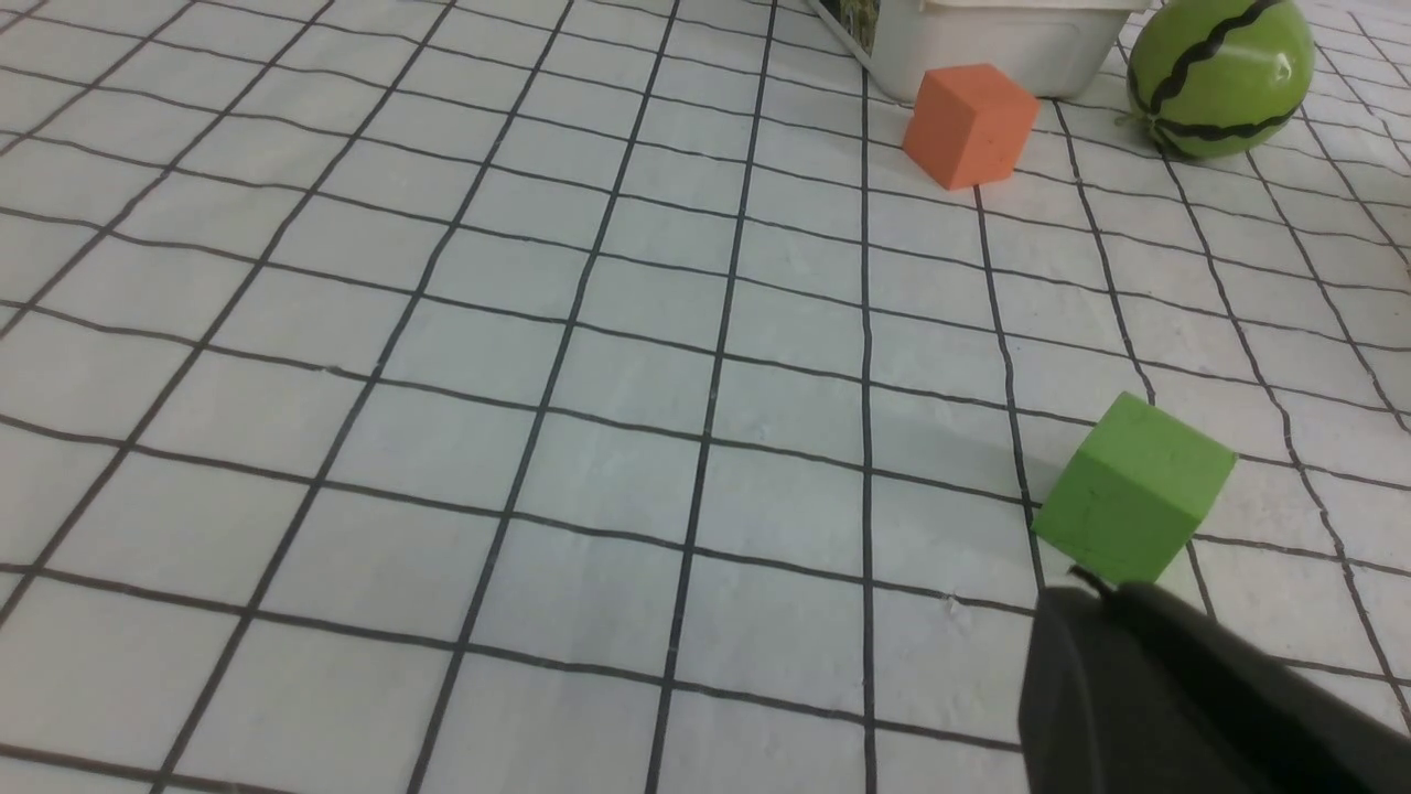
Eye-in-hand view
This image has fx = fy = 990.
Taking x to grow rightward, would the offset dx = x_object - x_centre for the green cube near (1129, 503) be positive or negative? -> positive
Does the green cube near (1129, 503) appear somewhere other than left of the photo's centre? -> yes
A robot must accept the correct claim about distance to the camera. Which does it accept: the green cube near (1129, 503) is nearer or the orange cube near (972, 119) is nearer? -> the green cube is nearer
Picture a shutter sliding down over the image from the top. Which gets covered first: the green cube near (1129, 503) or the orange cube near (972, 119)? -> the orange cube
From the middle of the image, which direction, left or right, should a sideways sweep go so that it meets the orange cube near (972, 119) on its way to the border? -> right
